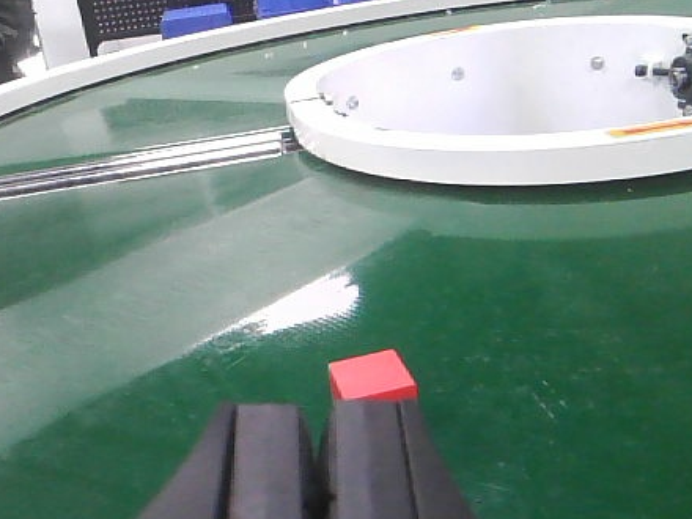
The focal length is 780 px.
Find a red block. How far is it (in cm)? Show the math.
Location: (376, 375)
Endpoints: (331, 380), (409, 373)
Size in the image = sqrt((409 - 331)^2 + (380 - 373)^2) = 78 px
Actual size: about 3.8 cm
Depth = focal length * actual size / size in the image = 780 * 3.8 / 78 = 38.0 cm
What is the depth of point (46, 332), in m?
0.54
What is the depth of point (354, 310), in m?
0.51
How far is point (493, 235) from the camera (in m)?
0.59
